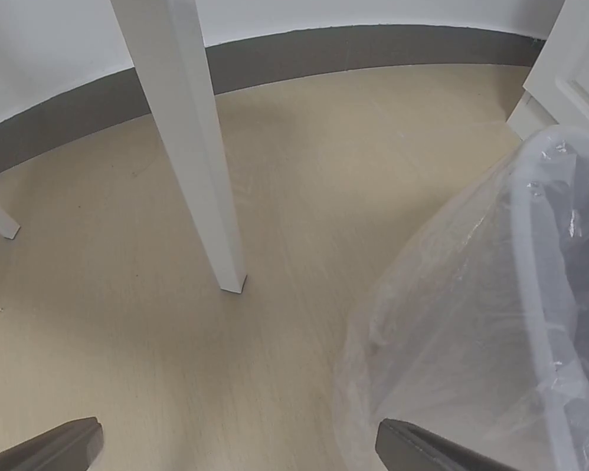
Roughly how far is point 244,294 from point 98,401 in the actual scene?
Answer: Close to 0.203 m.
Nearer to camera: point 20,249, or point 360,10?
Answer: I'd say point 20,249.
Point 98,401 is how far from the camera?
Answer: Roughly 0.250 m from the viewpoint.
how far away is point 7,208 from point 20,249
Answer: roughly 0.110 m
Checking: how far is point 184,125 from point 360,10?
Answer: Just about 0.517 m.
